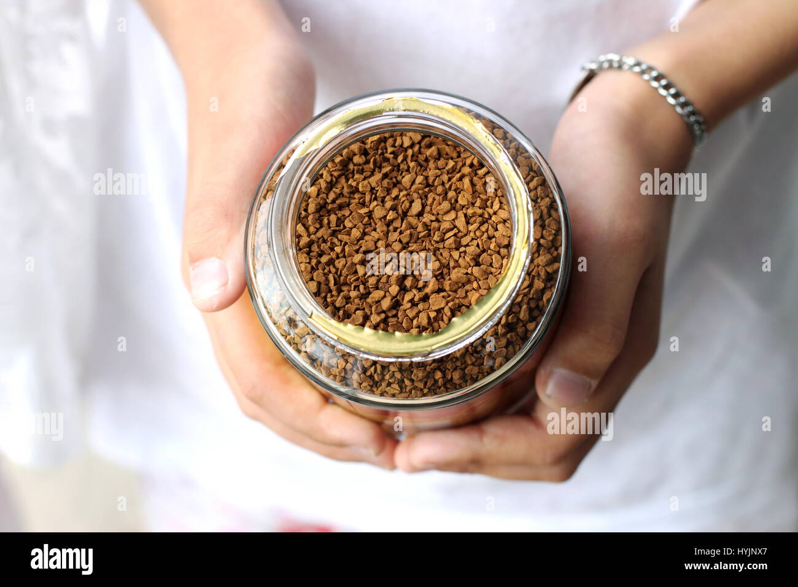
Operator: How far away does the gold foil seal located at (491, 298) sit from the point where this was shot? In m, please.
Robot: 0.192 metres.
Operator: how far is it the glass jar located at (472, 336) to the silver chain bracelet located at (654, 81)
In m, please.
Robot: 0.157 metres.
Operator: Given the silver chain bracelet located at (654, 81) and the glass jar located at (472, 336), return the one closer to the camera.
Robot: The glass jar.
